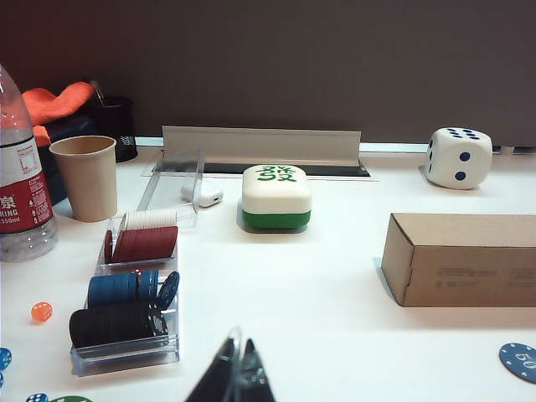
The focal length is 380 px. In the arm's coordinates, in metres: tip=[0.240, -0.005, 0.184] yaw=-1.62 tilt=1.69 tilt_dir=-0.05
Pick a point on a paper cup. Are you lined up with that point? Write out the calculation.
Paper cup: at (85, 175)
Spot straight below the gripper: below the picture
Error right in the picture ≈ -0.215 m
Error up in the picture ≈ 0.351 m
Picture right, in the arm's axes = (cos(yaw), sin(yaw)) = (cos(-1.62), sin(-1.62)) = (-0.049, -0.999)
Picture up, in the arm's axes = (-sin(yaw), cos(yaw)) = (0.999, -0.049)
Move = error right × picture right + error up × picture up = -0.215 × (-0.049, -0.999) + 0.351 × (0.999, -0.049) = (0.361, 0.198) m
Goal = tip + move = (0.240, -0.005) + (0.361, 0.198) = (0.601, 0.193) m
Length of the move = √(0.361² + 0.198²) = 0.412 m
Lined up (within 0.02 m)? 0.412 ≥ 0.02, so no
